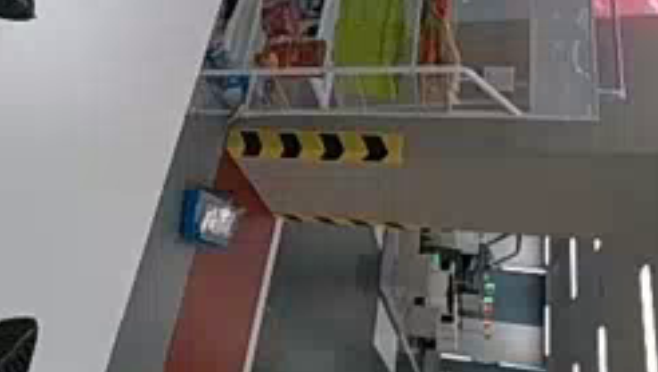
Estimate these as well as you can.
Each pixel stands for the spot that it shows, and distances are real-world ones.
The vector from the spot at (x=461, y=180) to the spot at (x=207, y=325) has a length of 1.32 metres.
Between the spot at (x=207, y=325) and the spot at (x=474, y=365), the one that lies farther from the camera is the spot at (x=474, y=365).
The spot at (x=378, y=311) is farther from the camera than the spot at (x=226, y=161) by 4.03 metres.
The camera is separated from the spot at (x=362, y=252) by 5.78 metres.
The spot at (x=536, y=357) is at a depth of 12.39 metres.
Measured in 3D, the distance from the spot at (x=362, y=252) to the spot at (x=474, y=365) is 8.34 metres.
